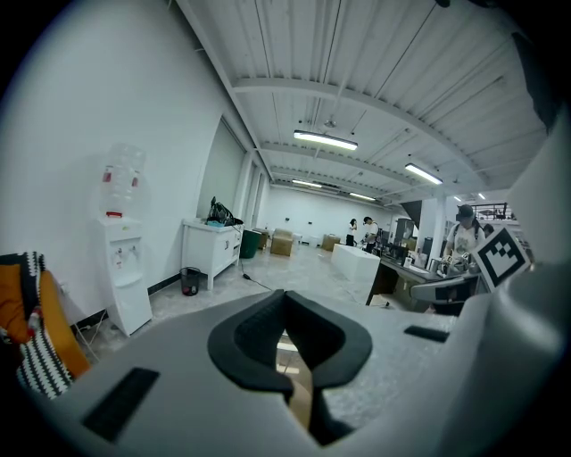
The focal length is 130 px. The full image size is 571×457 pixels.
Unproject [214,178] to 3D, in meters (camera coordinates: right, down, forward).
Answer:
(-1.224, -0.843, 2.146)

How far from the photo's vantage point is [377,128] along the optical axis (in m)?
1.795

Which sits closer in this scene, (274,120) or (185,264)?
(185,264)

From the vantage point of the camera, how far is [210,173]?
1.982m

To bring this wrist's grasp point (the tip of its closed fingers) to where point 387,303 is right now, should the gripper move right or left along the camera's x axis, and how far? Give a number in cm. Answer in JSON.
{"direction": "right", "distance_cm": 162.9}

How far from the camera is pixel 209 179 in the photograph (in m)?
1.997

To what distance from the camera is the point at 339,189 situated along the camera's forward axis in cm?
435.6

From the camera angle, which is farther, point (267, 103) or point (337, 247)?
point (337, 247)

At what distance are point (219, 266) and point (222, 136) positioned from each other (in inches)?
86.07

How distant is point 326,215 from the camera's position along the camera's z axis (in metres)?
4.527

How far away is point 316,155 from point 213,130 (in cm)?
232.2

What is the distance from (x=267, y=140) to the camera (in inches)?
121.73

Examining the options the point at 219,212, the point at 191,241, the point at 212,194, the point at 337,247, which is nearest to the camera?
the point at 191,241

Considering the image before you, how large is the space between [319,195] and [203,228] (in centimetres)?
390.6

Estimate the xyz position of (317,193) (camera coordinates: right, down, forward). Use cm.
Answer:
(112.0, -112.3, 447.3)

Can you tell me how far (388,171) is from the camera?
3073 millimetres

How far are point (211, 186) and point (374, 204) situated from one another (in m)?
5.045

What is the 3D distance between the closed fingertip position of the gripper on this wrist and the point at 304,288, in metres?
2.146

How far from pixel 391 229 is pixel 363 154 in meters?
3.296

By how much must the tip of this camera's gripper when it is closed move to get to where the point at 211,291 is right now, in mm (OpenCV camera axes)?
(-896, 751, 1338)

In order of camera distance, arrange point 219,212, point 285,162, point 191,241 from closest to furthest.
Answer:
1. point 191,241
2. point 219,212
3. point 285,162

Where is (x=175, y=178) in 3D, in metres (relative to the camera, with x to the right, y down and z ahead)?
(-1.166, -0.514, 1.170)

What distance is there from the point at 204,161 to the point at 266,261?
230.7cm

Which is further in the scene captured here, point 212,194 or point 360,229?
point 360,229

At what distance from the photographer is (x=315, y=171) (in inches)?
174.40

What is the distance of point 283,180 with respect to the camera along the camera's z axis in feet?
14.857

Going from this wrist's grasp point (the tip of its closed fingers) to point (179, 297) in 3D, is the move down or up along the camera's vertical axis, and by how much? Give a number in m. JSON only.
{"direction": "down", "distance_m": 0.723}
